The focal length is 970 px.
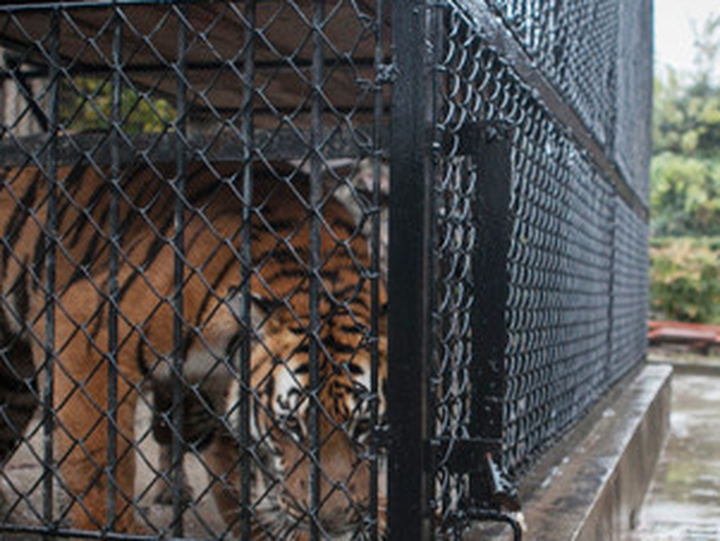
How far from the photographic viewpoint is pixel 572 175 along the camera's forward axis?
11.6 feet

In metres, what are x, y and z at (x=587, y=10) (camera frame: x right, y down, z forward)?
(0.92, -1.05, 3.92)

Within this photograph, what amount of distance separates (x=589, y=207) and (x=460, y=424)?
2117 millimetres

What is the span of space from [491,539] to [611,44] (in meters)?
3.18

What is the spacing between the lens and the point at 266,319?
2621 millimetres

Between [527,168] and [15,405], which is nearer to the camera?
[527,168]

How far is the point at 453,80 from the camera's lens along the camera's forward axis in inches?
86.4

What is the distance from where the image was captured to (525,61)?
8.61ft

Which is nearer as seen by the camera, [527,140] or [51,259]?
[51,259]

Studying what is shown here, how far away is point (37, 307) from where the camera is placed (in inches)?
128

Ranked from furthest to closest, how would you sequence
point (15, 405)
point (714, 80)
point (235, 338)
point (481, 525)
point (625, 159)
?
point (714, 80) > point (625, 159) > point (15, 405) > point (235, 338) > point (481, 525)

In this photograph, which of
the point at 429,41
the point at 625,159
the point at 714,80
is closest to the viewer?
the point at 429,41

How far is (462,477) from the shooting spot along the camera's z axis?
2.14 meters

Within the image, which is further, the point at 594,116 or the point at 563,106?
the point at 594,116

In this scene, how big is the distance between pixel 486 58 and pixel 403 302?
2.63ft

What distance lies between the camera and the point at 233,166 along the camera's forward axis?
3470mm

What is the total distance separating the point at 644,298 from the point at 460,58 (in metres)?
5.68

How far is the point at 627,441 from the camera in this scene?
3.67 metres

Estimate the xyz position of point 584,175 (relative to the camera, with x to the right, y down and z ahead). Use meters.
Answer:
(0.91, -0.38, 3.87)

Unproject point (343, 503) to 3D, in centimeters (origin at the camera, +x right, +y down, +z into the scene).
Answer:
(-4, 59, 248)

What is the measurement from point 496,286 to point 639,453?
2445 mm

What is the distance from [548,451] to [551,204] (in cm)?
82

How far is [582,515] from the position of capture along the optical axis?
2438mm
